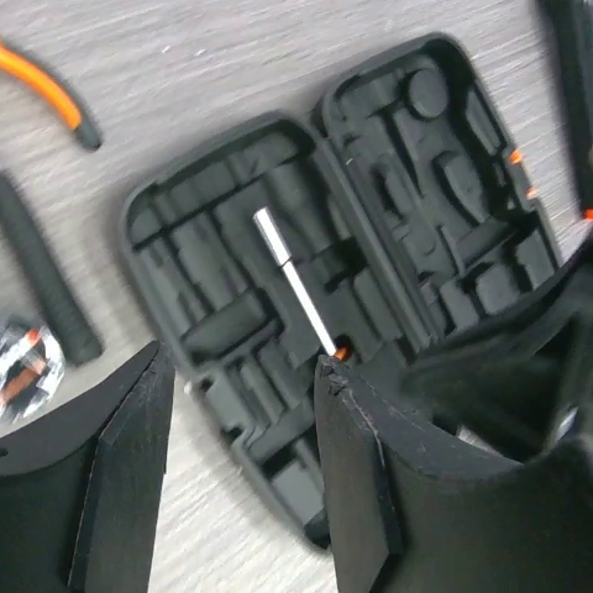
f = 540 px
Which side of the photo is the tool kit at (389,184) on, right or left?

right

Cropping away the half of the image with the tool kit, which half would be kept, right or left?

left

